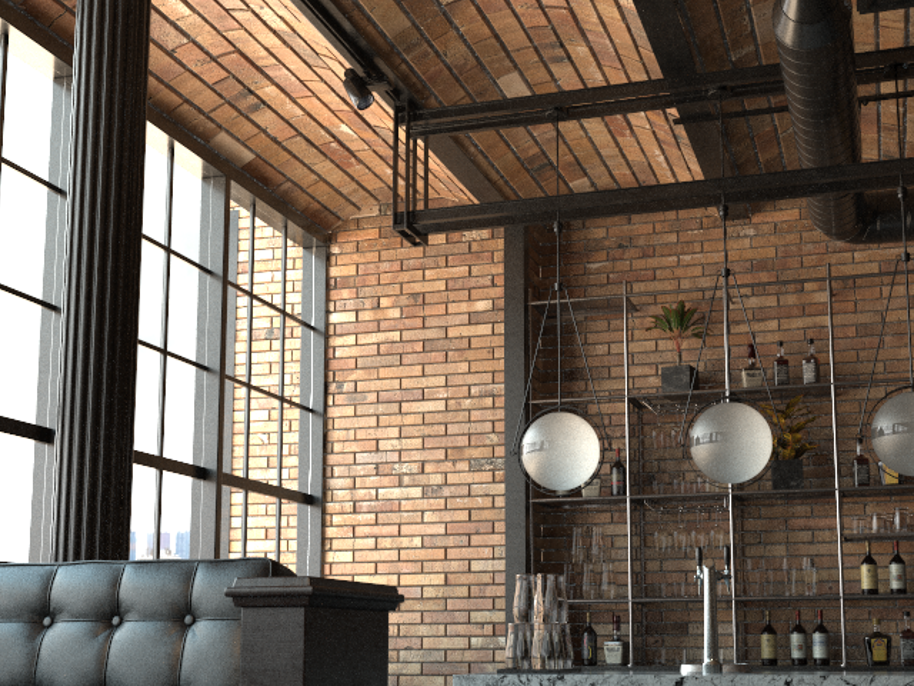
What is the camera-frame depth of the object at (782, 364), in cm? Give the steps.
Edge pixels: (779, 340), (781, 387)
Physical size across the line of sight: about 25.7 cm
Size in the image = sqrt((781 - 779)^2 + (387 - 340)^2) = 47 px
Focal length: about 1270 px
Depth = focal length * physical size / size in the image = 1270 * 25.7 / 47 = 694.4 cm
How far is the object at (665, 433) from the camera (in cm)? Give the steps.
Edge pixels: (666, 415), (663, 452)
Physical size across the line of sight: about 21.4 cm
Size in the image = sqrt((666 - 663)^2 + (452 - 415)^2) = 37 px
Depth = focal length * physical size / size in the image = 1270 * 21.4 / 37 = 734.5 cm
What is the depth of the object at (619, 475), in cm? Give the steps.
Edge pixels: (618, 447), (618, 496)
Physical size across the line of sight: about 28.1 cm
Size in the image = 496 - 447 = 49 px
Depth = focal length * physical size / size in the image = 1270 * 28.1 / 49 = 728.3 cm
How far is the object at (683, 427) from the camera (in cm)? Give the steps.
Edge pixels: (684, 407), (681, 455)
Physical size across the line of sight: about 27.6 cm
Size in the image = sqrt((684 - 681)^2 + (455 - 407)^2) = 48 px
Depth = focal length * physical size / size in the image = 1270 * 27.6 / 48 = 730.2 cm
